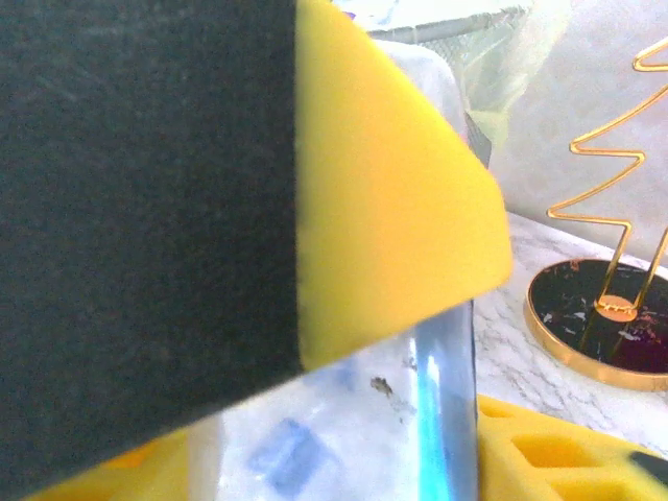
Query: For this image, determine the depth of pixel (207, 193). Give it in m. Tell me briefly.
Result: 0.038 meters, roughly.
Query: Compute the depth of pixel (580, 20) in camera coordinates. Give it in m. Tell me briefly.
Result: Approximately 0.410 meters.
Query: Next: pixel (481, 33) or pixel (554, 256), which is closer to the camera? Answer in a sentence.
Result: Pixel (481, 33) is in front.
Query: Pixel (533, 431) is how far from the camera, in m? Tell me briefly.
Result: 0.071 meters, roughly.
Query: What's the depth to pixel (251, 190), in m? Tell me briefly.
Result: 0.039 meters or so.
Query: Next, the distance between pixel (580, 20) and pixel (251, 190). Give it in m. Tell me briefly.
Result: 0.507 meters or so.
